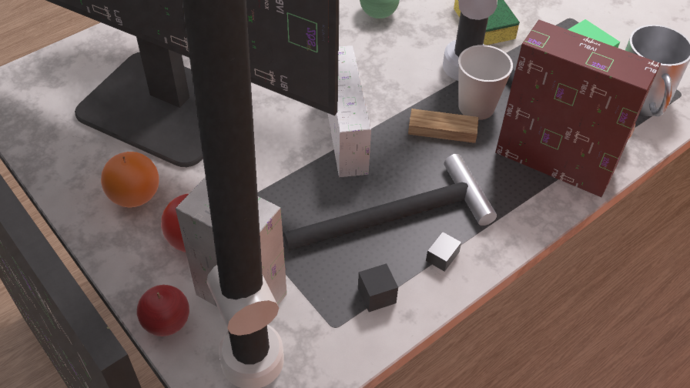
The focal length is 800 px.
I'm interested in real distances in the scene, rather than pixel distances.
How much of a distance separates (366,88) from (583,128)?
349 mm

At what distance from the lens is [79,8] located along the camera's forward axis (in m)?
1.120

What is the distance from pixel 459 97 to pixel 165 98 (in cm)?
43.8

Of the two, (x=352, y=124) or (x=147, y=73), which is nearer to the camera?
(x=352, y=124)

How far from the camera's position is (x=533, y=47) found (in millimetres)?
995

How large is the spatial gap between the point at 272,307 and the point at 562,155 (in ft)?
1.618

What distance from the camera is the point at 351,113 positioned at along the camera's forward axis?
1073 mm

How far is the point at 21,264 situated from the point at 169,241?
1.115 feet

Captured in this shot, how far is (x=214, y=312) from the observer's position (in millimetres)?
985

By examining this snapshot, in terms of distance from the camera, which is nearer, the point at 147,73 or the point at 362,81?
the point at 147,73

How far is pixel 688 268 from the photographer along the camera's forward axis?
70.66 inches

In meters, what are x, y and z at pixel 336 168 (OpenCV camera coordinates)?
(-0.013, -0.035, 1.134)

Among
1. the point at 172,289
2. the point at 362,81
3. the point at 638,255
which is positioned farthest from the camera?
the point at 638,255

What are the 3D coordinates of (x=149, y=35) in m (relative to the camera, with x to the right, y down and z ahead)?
(-0.266, -0.215, 1.086)

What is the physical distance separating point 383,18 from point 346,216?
432 mm

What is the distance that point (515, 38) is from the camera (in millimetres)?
1315

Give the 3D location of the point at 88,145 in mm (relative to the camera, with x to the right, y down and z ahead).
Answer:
(-370, -69, 1154)

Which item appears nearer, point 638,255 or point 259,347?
point 259,347

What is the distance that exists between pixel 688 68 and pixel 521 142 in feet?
1.211

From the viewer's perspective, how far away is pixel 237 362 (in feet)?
2.968

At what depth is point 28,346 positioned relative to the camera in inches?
64.75

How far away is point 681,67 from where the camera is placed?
1.141 m

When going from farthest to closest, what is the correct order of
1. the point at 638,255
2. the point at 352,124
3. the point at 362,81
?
the point at 638,255, the point at 362,81, the point at 352,124
